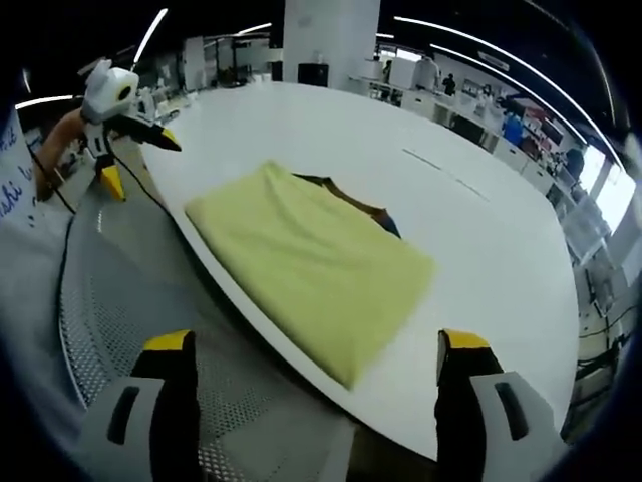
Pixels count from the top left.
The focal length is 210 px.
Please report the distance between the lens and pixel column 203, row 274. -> About 256 millimetres.
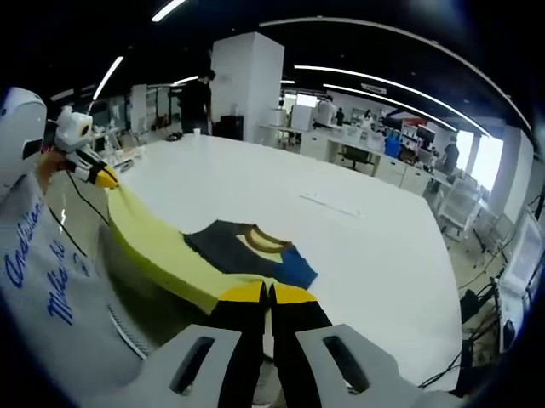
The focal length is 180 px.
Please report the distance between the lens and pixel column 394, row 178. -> About 1983 millimetres.
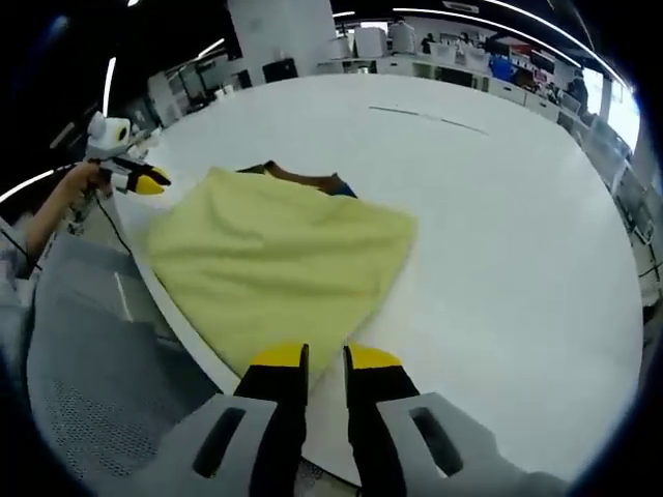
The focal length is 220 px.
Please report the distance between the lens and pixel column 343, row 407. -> About 124 millimetres.
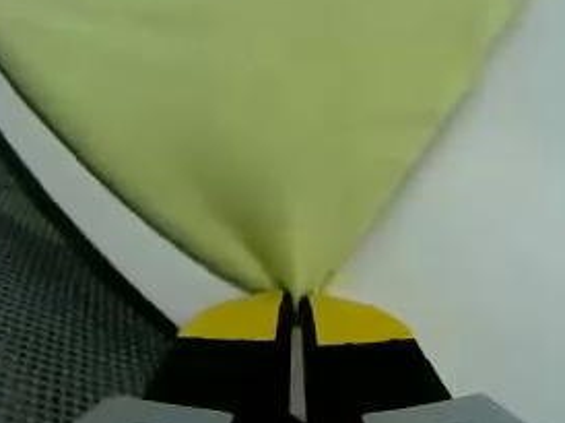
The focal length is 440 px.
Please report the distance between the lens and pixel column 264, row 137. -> About 145 millimetres.
